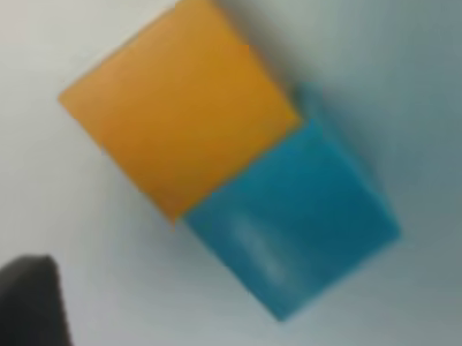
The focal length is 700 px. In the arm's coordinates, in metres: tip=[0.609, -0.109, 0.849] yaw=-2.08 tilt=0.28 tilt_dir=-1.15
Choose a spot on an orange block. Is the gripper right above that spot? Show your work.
Orange block: at (182, 106)
Going straight down, the gripper lands at: (285, 174)
Offset right in the picture ≈ -0.026 m
Offset up in the picture ≈ 0.018 m
Picture right, in the arm's axes = (cos(yaw), sin(yaw)) = (cos(-2.08), sin(-2.08)) = (-0.487, -0.873)
Picture up, in the arm's axes = (-sin(yaw), cos(yaw)) = (0.873, -0.487)
Move = offset right × picture right + offset up × picture up = -0.026 × (-0.487, -0.873) + 0.018 × (0.873, -0.487) = (0.028, 0.014) m
New position = tip + move = (0.609, -0.109) + (0.028, 0.014) = (0.637, -0.095) m
Distance to move = √(0.028² + 0.014²) = 0.031 m
Lined up (within 0.02 m)? 0.031 ≥ 0.02, so no
